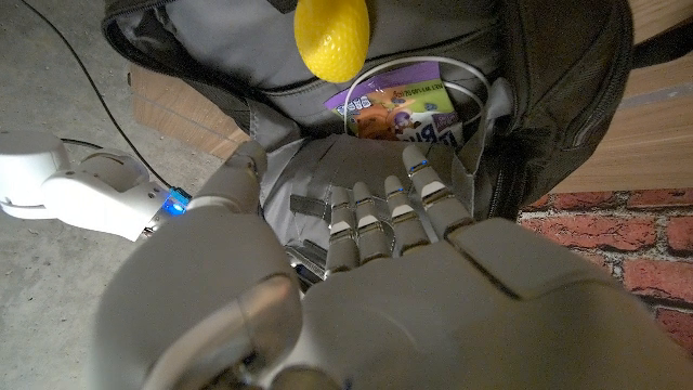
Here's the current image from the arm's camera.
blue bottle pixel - Not in view
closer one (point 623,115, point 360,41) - Point 360,41
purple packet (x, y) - 403,108
